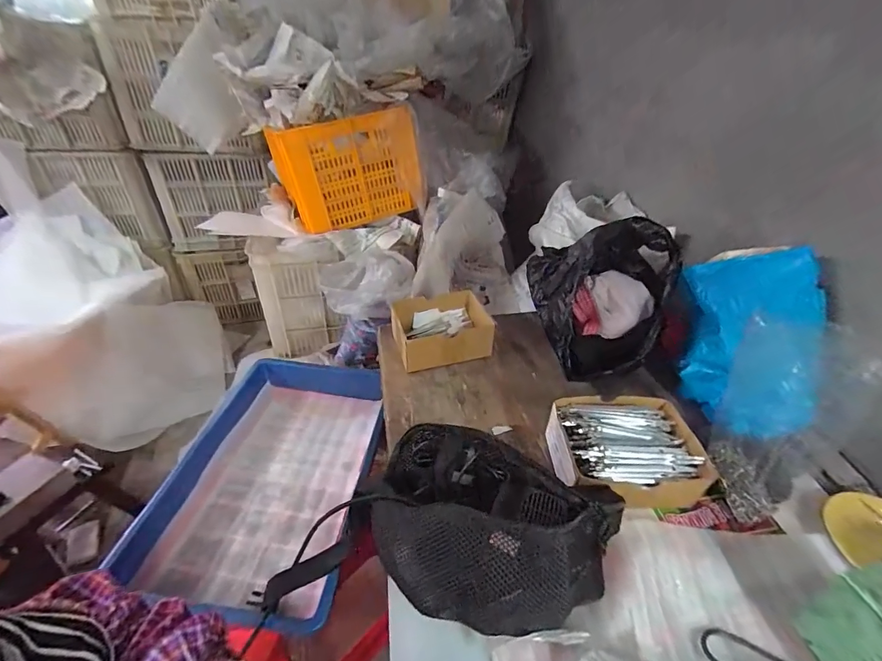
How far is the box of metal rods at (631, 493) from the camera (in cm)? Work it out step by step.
Opposite edges: (548, 452), (706, 453)
True size ≈ 20.0 cm
Apparent size = √((706 - 548)² + (453 - 452)²) = 158 px
Focal length ≈ 390 px
Distance from the camera = focal length × true size / apparent size = 390 × 20.0 / 158 = 49.4 cm
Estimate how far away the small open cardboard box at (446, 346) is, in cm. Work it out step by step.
Opposite edges: (395, 340), (494, 320)
True size ≈ 17.9 cm
Apparent size = √((494 - 395)² + (340 - 320)²) = 101 px
Distance from the camera = focal length × true size / apparent size = 390 × 17.9 / 101 = 69.1 cm
